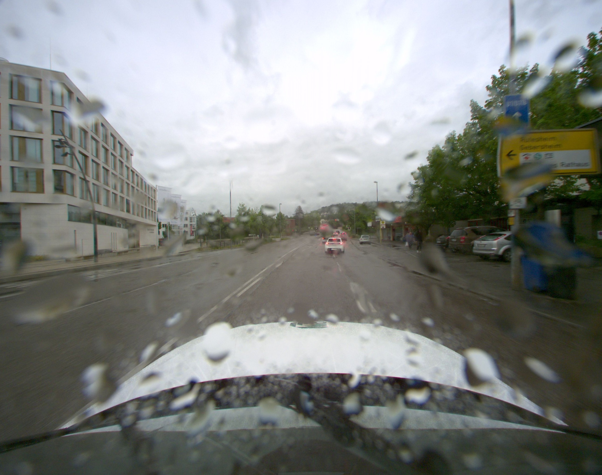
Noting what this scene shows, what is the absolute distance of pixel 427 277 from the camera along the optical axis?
8513mm

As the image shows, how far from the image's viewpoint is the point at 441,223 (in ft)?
79.3

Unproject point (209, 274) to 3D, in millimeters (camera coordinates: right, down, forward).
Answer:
(-3929, 1568, 9206)

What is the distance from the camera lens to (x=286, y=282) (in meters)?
7.47

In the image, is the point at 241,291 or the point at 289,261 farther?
the point at 289,261

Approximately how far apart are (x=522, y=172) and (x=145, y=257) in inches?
794

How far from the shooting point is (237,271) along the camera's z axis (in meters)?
10.1

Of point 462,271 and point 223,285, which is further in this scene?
point 462,271

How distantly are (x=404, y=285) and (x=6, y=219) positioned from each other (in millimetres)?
39817

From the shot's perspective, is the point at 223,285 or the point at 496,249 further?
the point at 496,249

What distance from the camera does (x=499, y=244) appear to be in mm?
11003

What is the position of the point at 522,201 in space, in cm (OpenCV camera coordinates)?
(583, -91, 604)

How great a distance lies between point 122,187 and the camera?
4214cm

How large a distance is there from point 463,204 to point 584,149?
1559 cm

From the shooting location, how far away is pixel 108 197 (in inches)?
1426

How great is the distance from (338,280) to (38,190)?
35.4 metres

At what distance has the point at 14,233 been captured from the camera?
2462cm

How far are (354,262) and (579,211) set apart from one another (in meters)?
20.3

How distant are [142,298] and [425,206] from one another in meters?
24.0

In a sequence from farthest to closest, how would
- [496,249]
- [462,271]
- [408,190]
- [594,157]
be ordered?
[408,190]
[496,249]
[462,271]
[594,157]

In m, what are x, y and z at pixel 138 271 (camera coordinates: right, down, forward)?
(-8.14, 1.70, 10.98)

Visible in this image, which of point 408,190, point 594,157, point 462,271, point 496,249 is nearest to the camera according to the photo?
point 594,157

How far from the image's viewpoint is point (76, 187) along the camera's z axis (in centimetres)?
2731
